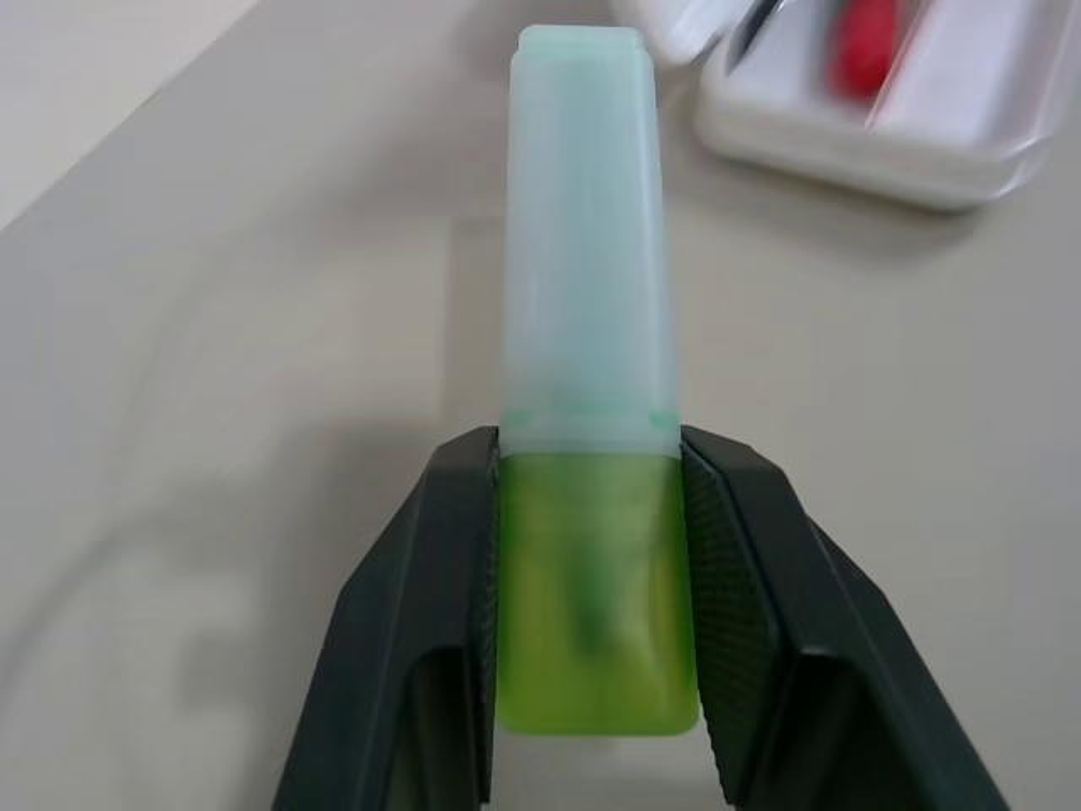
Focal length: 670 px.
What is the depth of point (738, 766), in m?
0.068
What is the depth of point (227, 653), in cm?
13.4
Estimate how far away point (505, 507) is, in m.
0.088
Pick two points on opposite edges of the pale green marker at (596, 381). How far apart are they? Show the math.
Physical size ≈ 2.5 cm
Opposite edges: (504, 381), (674, 381)
Apparent size = 674 - 504 = 170 px
